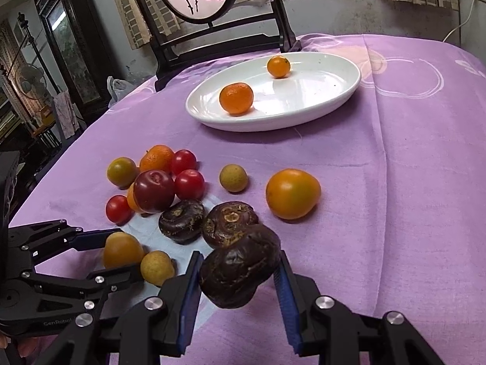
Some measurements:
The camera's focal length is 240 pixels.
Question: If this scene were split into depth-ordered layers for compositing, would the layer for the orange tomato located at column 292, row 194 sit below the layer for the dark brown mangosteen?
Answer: yes

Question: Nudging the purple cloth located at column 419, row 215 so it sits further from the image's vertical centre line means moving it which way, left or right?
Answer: right

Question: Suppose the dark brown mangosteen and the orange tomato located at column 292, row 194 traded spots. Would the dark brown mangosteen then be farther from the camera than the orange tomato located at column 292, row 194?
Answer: yes

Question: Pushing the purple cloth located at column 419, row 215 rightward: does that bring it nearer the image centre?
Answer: no

